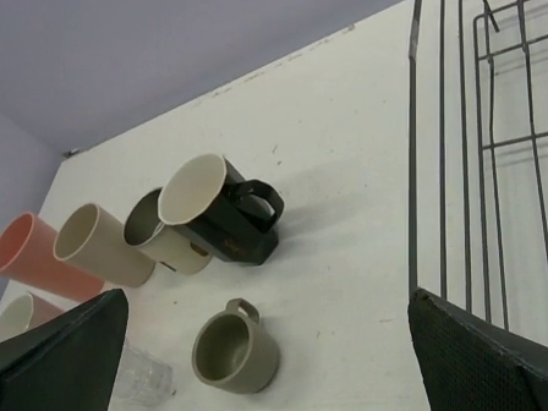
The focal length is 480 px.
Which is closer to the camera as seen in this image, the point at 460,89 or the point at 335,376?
the point at 335,376

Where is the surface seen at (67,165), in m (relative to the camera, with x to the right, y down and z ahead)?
(-0.408, -0.078, 0.950)

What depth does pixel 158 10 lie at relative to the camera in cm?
68.6

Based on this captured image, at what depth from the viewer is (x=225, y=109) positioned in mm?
713

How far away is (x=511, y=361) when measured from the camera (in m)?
0.09

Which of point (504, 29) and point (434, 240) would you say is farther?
point (504, 29)

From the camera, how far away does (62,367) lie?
0.10m

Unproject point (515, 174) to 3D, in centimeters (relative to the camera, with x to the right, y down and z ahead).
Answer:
(19.7, -2.5, 39.5)

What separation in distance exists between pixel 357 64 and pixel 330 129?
98 millimetres

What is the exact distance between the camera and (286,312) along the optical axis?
1.470 feet

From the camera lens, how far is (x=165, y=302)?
556 mm

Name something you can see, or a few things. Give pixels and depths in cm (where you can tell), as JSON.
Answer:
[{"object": "tan cup", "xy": [102, 245], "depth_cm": 53.8}, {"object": "grey-olive cup", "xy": [236, 350]}, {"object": "black wire dish rack", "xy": [529, 177]}, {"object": "pale cup", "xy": [21, 313], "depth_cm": 52.9}, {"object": "salmon-pink tumbler", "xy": [28, 251], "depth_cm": 56.3}]

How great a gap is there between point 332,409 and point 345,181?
227 mm

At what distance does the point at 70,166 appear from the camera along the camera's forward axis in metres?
0.94

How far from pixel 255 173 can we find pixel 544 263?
13.40 inches

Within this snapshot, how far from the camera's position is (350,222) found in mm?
466

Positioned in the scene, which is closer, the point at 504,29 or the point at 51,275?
the point at 504,29

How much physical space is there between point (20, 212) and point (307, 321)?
0.72 meters
